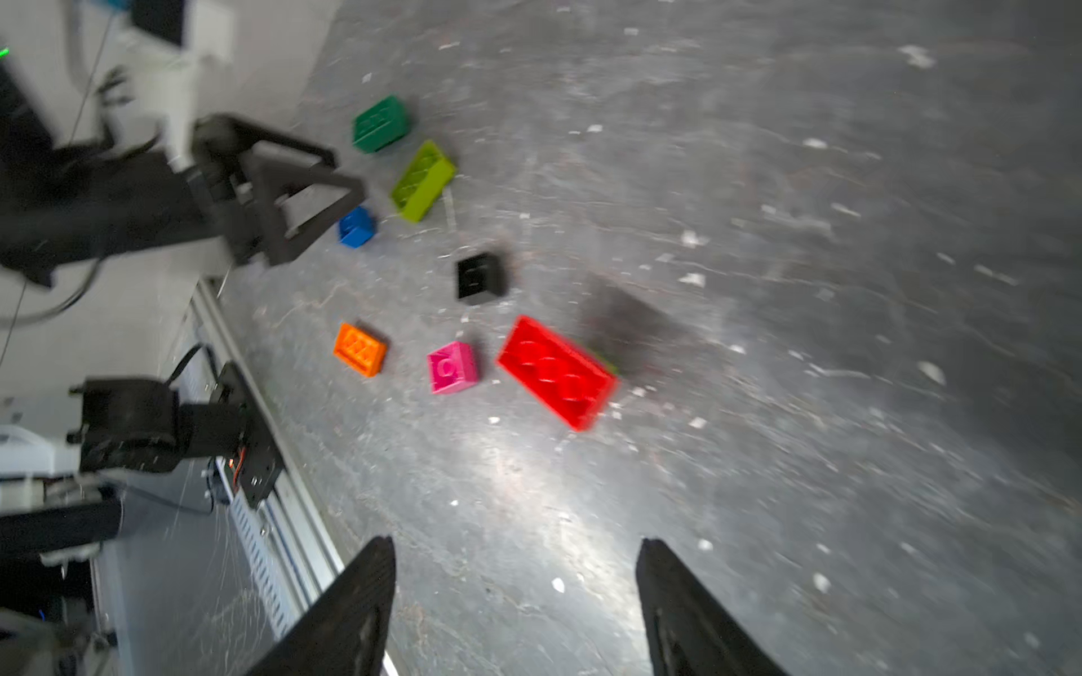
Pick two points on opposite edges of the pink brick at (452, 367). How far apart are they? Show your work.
Actual size ≈ 3.7 cm
Opposite edges: (430, 372), (474, 363)
Size in the image = √((474 − 430)² + (372 − 363)²) = 45 px
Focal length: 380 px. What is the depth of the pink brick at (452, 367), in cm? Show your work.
Distance = focal length × actual size ÷ size in the image = 380 × 3.7 ÷ 45 = 31.2 cm
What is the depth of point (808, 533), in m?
0.189
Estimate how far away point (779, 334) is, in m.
0.207
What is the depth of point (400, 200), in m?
0.362
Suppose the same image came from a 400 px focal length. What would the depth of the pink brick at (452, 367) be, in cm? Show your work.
Distance = focal length × actual size ÷ size in the image = 400 × 3.7 ÷ 45 = 32.9 cm
